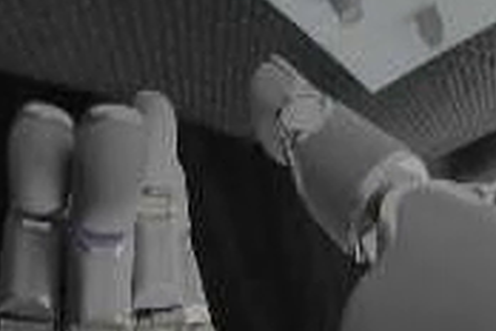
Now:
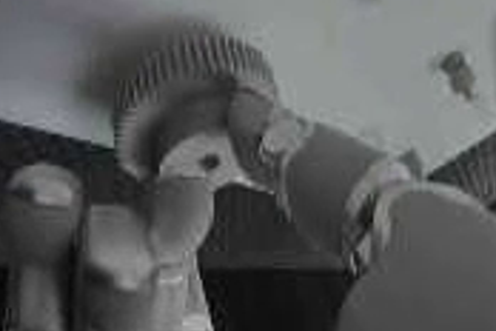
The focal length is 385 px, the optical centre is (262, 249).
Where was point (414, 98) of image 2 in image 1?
out of view
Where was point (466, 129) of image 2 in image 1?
out of view
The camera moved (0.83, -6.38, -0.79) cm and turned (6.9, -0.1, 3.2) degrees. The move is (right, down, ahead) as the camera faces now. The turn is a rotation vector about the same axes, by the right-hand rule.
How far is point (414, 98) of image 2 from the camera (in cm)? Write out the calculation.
Same point in image 1: out of view, so can't triangulate
Depth by eye ~ 21.0 cm
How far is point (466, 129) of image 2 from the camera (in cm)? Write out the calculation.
Same point in image 1: out of view, so can't triangulate
Depth by eye ~ 27.9 cm
